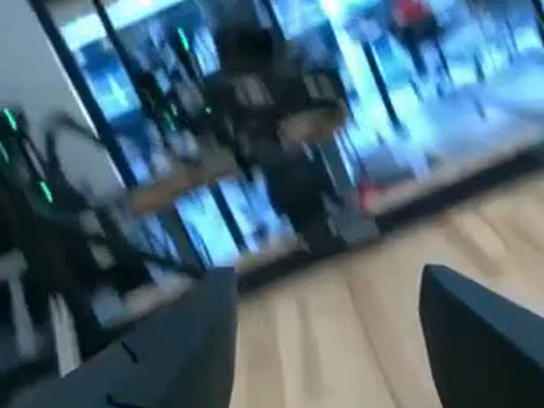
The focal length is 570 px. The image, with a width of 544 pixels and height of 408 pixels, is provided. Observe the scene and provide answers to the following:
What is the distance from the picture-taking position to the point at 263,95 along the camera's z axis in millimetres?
643

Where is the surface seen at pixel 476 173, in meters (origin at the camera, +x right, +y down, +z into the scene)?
(0.292, -0.044, 0.810)

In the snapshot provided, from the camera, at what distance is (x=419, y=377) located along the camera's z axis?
507 millimetres

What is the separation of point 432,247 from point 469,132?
274.2cm

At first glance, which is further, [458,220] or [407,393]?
[458,220]

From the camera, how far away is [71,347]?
0.788 m

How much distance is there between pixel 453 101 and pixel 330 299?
11.359ft

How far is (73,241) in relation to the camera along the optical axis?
821mm

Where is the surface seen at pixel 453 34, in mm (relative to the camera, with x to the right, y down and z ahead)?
(1279, -1196, 3985)

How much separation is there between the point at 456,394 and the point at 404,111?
4.068 meters

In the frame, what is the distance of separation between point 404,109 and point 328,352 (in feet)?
11.890

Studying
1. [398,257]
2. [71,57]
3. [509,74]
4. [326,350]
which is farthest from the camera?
[509,74]

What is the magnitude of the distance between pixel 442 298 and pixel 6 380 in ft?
3.027

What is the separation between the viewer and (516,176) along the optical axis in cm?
79.0

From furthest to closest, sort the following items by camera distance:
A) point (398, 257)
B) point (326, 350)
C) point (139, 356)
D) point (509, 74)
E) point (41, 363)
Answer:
1. point (509, 74)
2. point (41, 363)
3. point (398, 257)
4. point (326, 350)
5. point (139, 356)

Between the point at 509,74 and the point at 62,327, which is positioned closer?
the point at 62,327

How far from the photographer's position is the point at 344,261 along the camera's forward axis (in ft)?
2.585

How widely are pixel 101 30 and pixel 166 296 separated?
2978mm

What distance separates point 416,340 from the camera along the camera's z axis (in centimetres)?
56.0

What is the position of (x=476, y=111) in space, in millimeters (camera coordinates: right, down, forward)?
(1271, -574, 3518)

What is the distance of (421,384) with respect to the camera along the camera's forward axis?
49.9cm

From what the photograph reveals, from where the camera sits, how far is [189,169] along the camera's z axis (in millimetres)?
1879

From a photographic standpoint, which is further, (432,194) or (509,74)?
(509,74)
